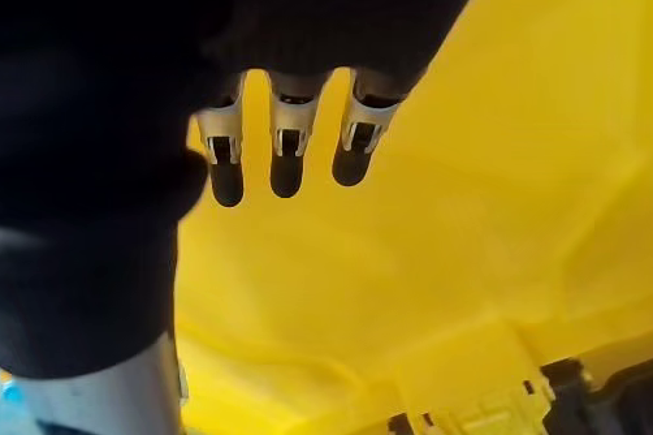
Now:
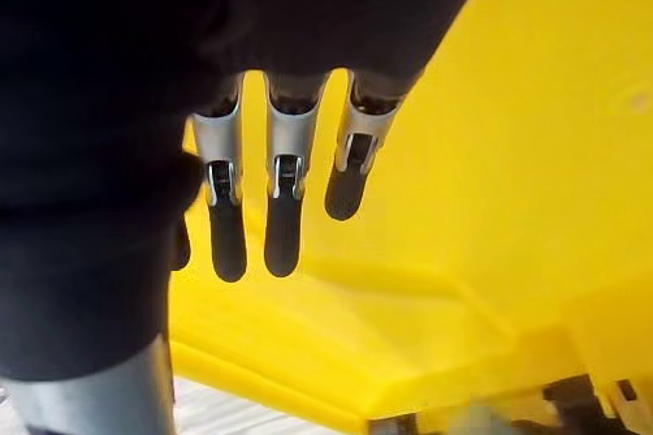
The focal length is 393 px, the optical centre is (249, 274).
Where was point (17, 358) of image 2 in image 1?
on the gripper
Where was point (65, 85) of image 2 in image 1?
on the gripper
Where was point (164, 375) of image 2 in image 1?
on the gripper
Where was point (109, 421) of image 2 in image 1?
on the gripper
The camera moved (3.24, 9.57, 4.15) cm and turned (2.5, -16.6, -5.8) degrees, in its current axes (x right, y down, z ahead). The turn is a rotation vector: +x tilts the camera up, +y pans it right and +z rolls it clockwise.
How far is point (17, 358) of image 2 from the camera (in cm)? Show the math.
Same point in image 1: it moves with the camera, so can't triangulate
Depth ≈ 5.6 cm
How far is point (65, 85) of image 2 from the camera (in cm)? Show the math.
Same point in image 1: it moves with the camera, so can't triangulate
Depth ≈ 4.3 cm
